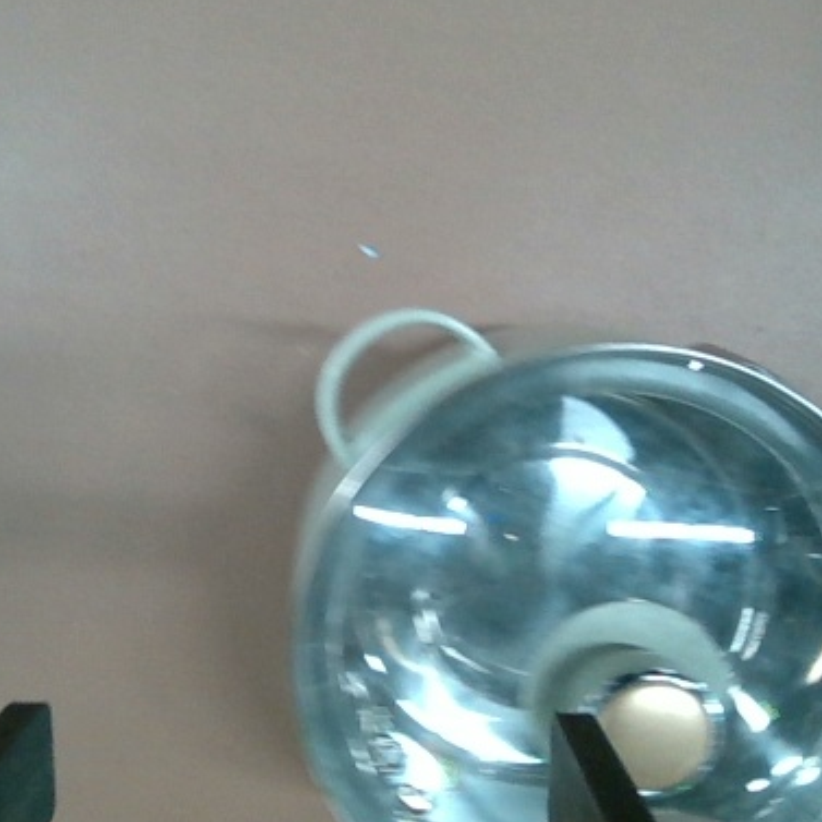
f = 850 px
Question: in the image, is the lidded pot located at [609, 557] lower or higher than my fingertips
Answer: The lidded pot located at [609, 557] is higher in the image.

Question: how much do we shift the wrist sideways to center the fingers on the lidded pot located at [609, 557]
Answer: Maybe 0.138 m right.

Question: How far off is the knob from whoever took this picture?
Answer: The camera is 0.263 m from the knob.

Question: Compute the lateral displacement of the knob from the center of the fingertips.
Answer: 0.105 m right, approximately.

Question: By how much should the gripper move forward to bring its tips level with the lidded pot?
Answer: About 0.262 m, forward only.

